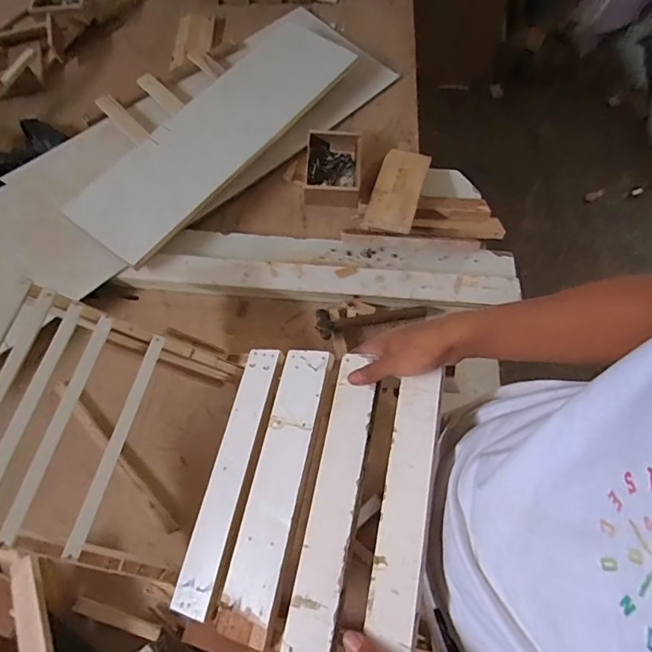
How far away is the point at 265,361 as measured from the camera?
2.052 ft

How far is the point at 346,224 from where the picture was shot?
84.6cm

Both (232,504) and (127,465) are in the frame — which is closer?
(232,504)

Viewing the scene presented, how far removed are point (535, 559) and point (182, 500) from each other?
0.472 m

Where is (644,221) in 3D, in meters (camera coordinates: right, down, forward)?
(1.212, -0.402, 1.773)

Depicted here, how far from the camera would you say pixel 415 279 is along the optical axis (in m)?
0.762

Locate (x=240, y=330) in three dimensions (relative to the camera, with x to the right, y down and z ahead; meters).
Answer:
(-0.148, 0.007, 0.754)

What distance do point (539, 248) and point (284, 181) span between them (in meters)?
1.276

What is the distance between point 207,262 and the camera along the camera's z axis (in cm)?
74.2

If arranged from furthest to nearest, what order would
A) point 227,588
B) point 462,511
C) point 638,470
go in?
point 227,588, point 462,511, point 638,470

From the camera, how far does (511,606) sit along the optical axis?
0.371m

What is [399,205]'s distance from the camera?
30.56 inches

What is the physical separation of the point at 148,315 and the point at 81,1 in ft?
2.648

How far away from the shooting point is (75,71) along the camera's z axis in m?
0.961

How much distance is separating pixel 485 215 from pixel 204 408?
0.599m

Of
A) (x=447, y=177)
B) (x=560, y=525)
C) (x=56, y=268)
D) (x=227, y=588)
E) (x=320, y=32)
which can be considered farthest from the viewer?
(x=320, y=32)

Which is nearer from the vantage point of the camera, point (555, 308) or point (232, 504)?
point (555, 308)

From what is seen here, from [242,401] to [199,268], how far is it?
25.6 centimetres

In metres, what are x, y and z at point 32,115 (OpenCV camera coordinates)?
(-0.644, -0.462, 0.927)

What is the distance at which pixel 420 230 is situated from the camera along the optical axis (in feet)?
2.630

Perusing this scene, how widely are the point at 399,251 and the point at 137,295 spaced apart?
468 millimetres

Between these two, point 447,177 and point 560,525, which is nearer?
point 560,525

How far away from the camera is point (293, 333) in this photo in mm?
760
